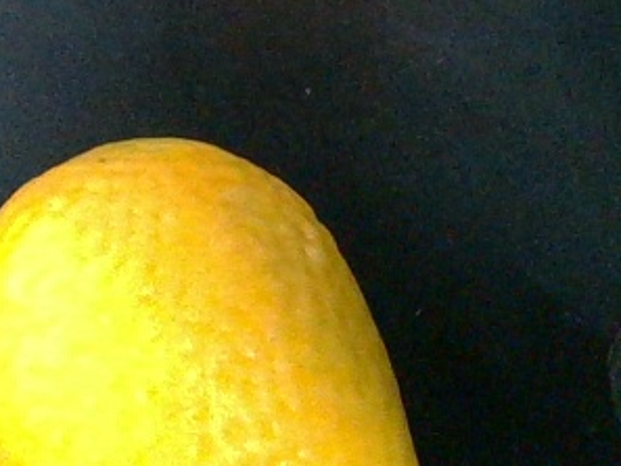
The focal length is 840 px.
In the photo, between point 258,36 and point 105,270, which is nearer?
point 105,270

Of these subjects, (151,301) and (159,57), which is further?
(159,57)

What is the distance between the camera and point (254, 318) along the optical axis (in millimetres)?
83

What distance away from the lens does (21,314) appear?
81 mm

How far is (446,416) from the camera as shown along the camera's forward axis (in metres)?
0.14

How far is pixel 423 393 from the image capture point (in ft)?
0.45

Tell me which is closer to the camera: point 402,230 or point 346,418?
point 346,418

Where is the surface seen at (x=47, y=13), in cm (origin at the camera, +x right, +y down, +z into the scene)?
(-4.7, -3.9, 14.2)

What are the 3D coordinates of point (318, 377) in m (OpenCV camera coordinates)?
(0.001, 0.014, 0.083)

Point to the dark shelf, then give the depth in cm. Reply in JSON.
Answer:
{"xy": [362, 13], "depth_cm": 16.0}

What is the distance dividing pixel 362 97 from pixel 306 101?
0.01 meters

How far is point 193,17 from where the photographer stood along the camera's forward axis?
0.491 feet

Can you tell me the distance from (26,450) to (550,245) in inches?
4.08

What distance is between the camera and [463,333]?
14.2 cm

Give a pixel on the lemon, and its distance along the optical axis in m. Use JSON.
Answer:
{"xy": [187, 408], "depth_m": 0.077}

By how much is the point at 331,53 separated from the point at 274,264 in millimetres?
77

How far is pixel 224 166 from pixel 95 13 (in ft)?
0.21

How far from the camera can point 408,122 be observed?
0.506 feet

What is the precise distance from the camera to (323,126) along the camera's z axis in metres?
0.15
